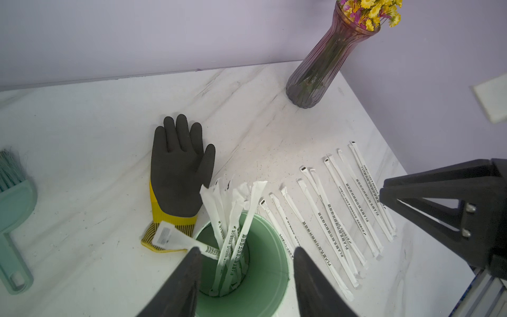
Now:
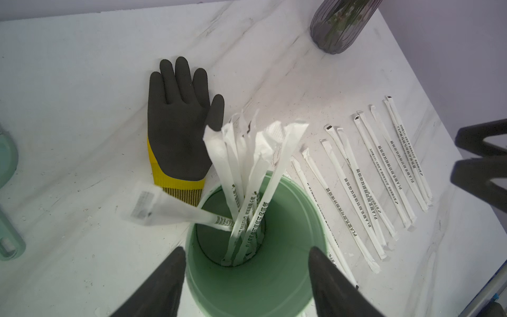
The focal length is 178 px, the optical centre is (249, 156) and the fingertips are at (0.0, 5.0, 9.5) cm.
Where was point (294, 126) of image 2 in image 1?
[257, 183]
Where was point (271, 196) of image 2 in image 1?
[247, 229]
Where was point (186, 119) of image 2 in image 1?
[183, 164]
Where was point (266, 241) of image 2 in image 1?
[249, 272]
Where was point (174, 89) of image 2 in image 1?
[174, 140]
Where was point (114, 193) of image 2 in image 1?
[117, 229]
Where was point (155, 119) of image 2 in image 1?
[157, 165]
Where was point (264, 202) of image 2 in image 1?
[243, 234]
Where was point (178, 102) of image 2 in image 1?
[177, 151]
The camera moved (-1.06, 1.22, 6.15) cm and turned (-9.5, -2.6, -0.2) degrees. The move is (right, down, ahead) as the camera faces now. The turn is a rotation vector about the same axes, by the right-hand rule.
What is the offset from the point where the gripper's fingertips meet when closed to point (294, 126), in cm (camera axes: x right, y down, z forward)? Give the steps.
In image 1: (257, 183)
Lens distortion: small
Corrected for the turn = (257, 183) rotated by (9.5, 2.6, 0.2) degrees = (265, 153)
Disparity in x = 265 - 294 = -29 px
Pixels from centre = 265 - 249 = 16 px
Depth = (focal length * move right - pixels from centre * move ahead) / disparity = (178 * (-1.06) - 16 * 6.15) / (-29) = (-188.68 - 98.4) / (-29) = -287.08 / (-29) = 9.9 cm
Right of the camera ~ 2.5 cm
Down from the camera ~ -1.5 cm
Offset = (right, down, depth) - fingertips = (2.5, -1.5, 9.9) - (0.0, 5.0, 9.5) = (2.5, -6.5, 0.4) cm
Between the fingers? no
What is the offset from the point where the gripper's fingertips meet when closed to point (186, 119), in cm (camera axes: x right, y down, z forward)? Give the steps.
In image 1: (183, 164)
Lens distortion: small, but non-square pixels can throw off triangulation
Depth by eye ~ 27.5 cm
Right of the camera ~ -9.8 cm
Down from the camera ~ -5.3 cm
Offset = (right, down, depth) - fingertips = (-9.8, -5.3, 27.5) - (0.0, 5.0, 9.5) = (-9.8, -10.3, 18.0) cm
Between the fingers? no
